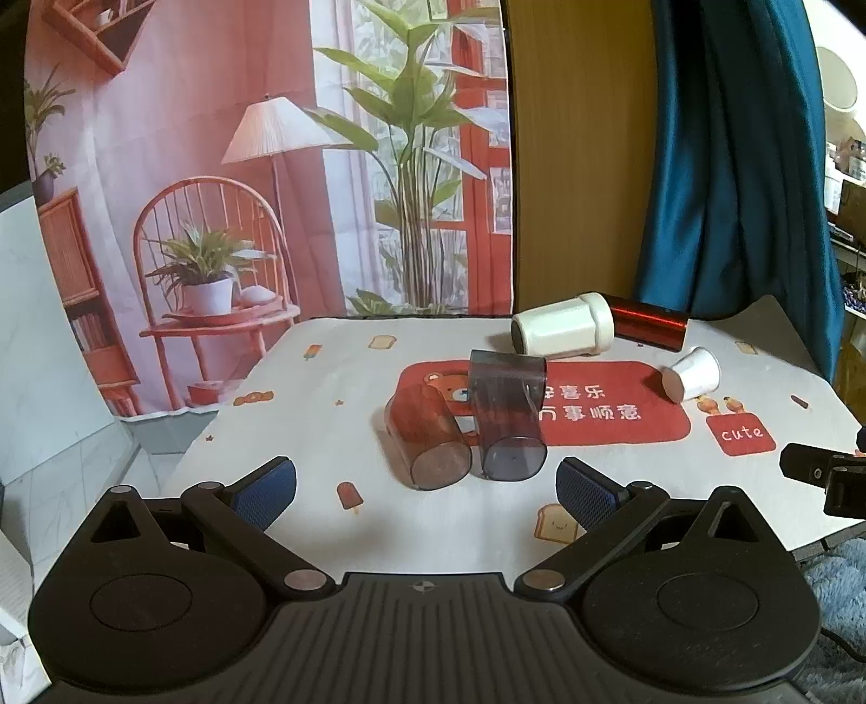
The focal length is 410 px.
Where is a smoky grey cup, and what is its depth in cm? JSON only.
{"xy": [506, 415], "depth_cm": 37.7}
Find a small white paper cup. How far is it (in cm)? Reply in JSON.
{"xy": [693, 374], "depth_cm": 42.5}
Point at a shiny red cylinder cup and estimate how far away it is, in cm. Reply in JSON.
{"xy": [647, 323], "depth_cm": 56.0}
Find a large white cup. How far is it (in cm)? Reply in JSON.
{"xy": [563, 325], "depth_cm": 52.2}
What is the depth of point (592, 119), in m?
0.58
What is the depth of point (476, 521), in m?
0.34
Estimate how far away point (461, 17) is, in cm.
56.8
